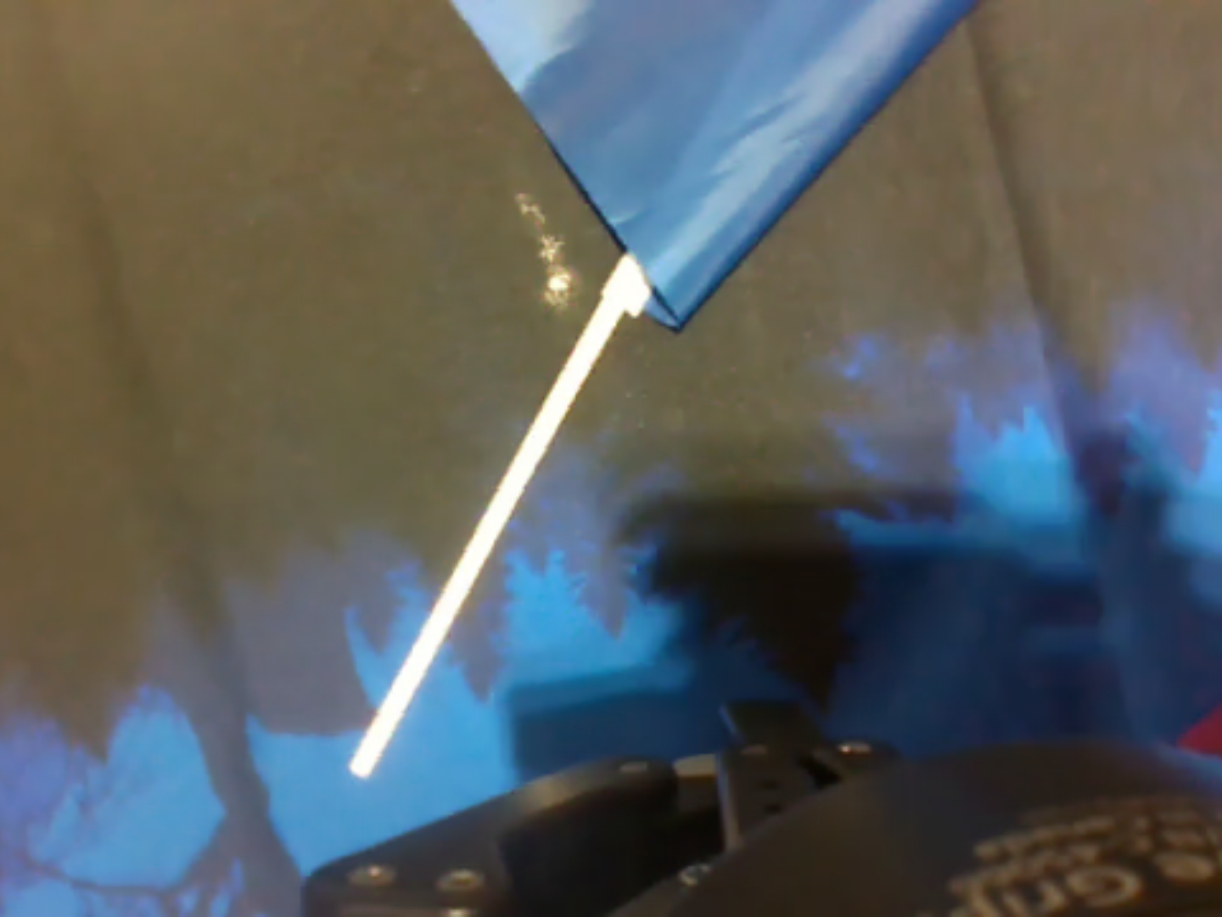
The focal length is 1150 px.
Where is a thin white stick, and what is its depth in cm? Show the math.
Pixel: (625, 296)
Edges: (366, 777), (641, 268)
Size in pixels = √((641 - 366)² + (777 - 268)²) = 579 px
Actual size ≈ 15.4 cm
Distance from the camera = focal length · actual size / size in pixels = 1150 · 15.4 / 579 = 30.6 cm
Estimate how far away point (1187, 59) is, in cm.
28.7
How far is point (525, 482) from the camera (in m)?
0.303
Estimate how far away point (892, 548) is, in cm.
29.9
